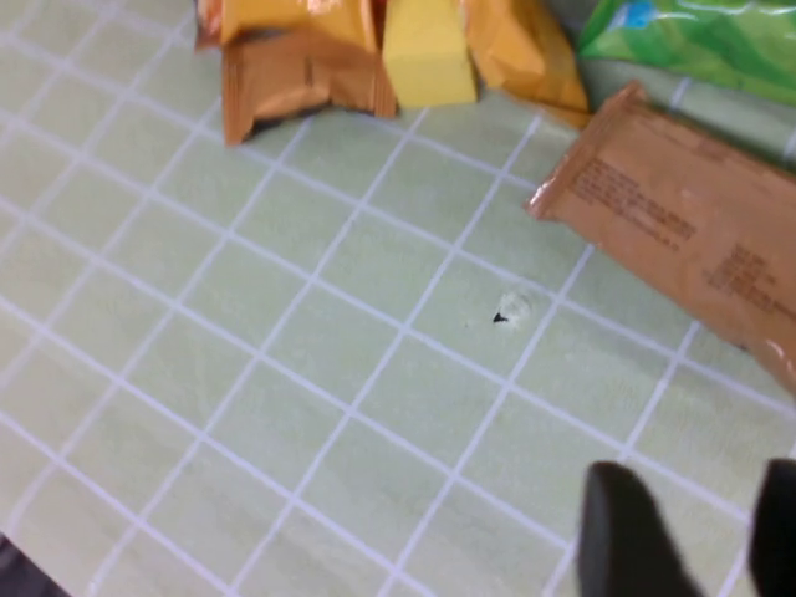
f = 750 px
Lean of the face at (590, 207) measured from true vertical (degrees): 56
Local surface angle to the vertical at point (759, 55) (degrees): 2
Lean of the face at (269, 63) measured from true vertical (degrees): 71
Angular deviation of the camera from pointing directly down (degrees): 25
